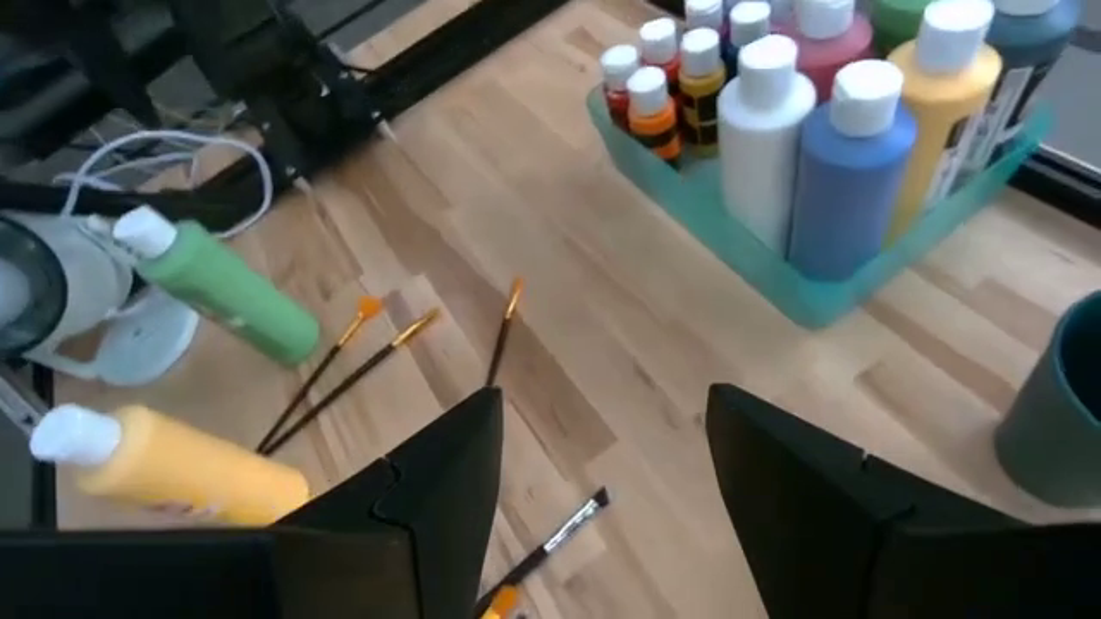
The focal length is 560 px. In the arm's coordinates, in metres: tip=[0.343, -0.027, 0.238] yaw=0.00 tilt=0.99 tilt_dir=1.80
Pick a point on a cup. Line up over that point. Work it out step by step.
Cup: at (1050, 430)
Going straight down, the gripper lands at: (731, 581)
Error right in the image ≈ 0.146 m
Error up in the image ≈ 0.043 m
Image right, in the arm's axes = (cos(yaw), sin(yaw)) = (cos(0.00), sin(0.00)) = (1.000, 0.000)
Image up, in the arm's axes = (-sin(yaw), cos(yaw)) = (0.000, 1.000)
Move = error right × image right + error up × image up = 0.146 × (1.000, 0.000) + 0.043 × (0.000, 1.000) = (0.146, 0.043) m
Goal = tip + move = (0.343, -0.027) + (0.146, 0.043) = (0.489, 0.016) m
Length of the move = √(0.146² + 0.043²) = 0.152 m
Lined up before moving (within 0.02 m)? 0.152 ≥ 0.02, so no
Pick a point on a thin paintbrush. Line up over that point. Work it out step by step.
Thin paintbrush: at (422, 324)
Going straight down, the gripper lands at: (731, 581)
Error right in the image ≈ -0.211 m
Error up in the image ≈ 0.197 m
Image right, in the arm's axes = (cos(yaw), sin(yaw)) = (cos(0.00), sin(0.00)) = (1.000, 0.000)
Image up, in the arm's axes = (-sin(yaw), cos(yaw)) = (0.000, 1.000)
Move = error right × image right + error up × image up = -0.211 × (1.000, 0.000) + 0.197 × (0.000, 1.000) = (-0.211, 0.197) m
Goal = tip + move = (0.343, -0.027) + (-0.211, 0.197) = (0.132, 0.170) m
Length of the move = √((-0.211)² + 0.197²) = 0.289 m
Lined up before moving (within 0.02 m)? 0.289 ≥ 0.02, so no
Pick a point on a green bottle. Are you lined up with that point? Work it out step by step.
Green bottle: at (184, 260)
Going straight down, the gripper lands at: (731, 581)
Error right in the image ≈ -0.306 m
Error up in the image ≈ 0.184 m
Image right, in the arm's axes = (cos(yaw), sin(yaw)) = (cos(0.00), sin(0.00)) = (1.000, 0.000)
Image up, in the arm's axes = (-sin(yaw), cos(yaw)) = (0.000, 1.000)
Move = error right × image right + error up × image up = -0.306 × (1.000, 0.000) + 0.184 × (0.000, 1.000) = (-0.306, 0.184) m
Goal = tip + move = (0.343, -0.027) + (-0.306, 0.184) = (0.037, 0.157) m
Length of the move = √((-0.306)² + 0.184²) = 0.357 m
Lined up (within 0.02 m)? 0.357 ≥ 0.02, so no
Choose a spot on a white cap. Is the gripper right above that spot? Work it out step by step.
White cap: at (78, 435)
Going straight down, the gripper lands at: (731, 581)
Error right in the image ≈ -0.289 m
Error up in the image ≈ 0.054 m
Image right, in the arm's axes = (cos(yaw), sin(yaw)) = (cos(0.00), sin(0.00)) = (1.000, 0.000)
Image up, in the arm's axes = (-sin(yaw), cos(yaw)) = (0.000, 1.000)
Move = error right × image right + error up × image up = -0.289 × (1.000, 0.000) + 0.054 × (0.000, 1.000) = (-0.289, 0.054) m
Goal = tip + move = (0.343, -0.027) + (-0.289, 0.054) = (0.054, 0.027) m
Length of the move = √((-0.289)² + 0.054²) = 0.294 m
Lined up (within 0.02 m)? 0.294 ≥ 0.02, so no
